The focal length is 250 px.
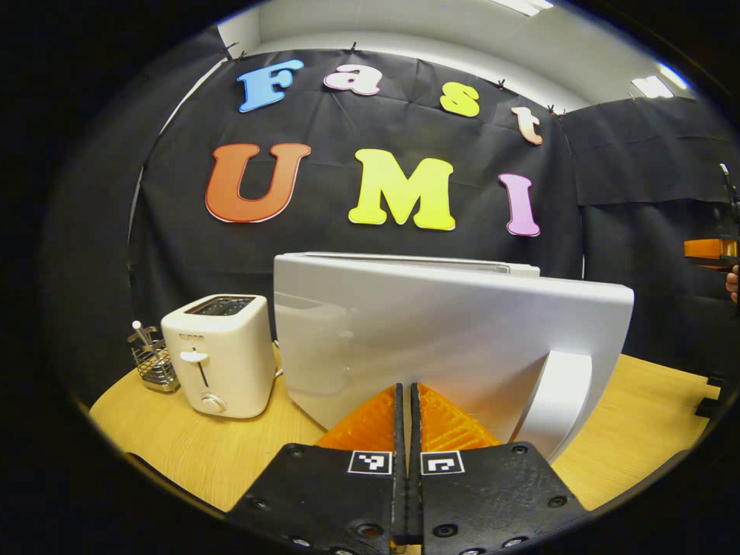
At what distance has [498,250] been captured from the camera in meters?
0.762

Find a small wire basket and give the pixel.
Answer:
[153, 362]

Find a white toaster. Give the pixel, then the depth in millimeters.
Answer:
(219, 354), 235 millimeters

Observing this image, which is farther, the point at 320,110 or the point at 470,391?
the point at 320,110

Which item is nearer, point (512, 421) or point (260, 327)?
point (512, 421)

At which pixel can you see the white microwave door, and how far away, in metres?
[454,339], 0.129 metres

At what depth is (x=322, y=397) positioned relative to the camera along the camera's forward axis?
0.229m

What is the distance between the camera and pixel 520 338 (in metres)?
0.104

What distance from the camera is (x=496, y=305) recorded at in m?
0.113

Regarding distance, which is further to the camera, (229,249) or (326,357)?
(229,249)

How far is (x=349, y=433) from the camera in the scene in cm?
9.0

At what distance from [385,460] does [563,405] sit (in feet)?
0.277

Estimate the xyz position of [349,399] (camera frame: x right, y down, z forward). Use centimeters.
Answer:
(-2.3, 12.4, 19.8)

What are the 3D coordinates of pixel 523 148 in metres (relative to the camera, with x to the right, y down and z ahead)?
(0.634, -0.654, 0.777)

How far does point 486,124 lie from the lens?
0.765 meters

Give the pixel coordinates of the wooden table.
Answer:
[215, 455]

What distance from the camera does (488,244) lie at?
29.82 inches

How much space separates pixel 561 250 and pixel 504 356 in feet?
3.375

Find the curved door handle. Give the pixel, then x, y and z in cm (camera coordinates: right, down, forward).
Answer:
(558,401), at (8.3, 6.6, 7.5)

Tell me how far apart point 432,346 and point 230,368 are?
24.5 centimetres

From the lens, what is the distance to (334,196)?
0.679m

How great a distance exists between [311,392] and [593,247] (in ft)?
3.942
